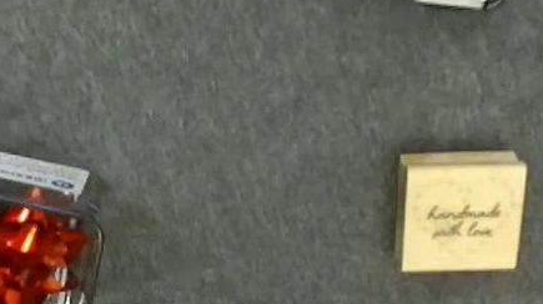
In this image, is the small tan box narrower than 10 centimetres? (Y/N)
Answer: Y
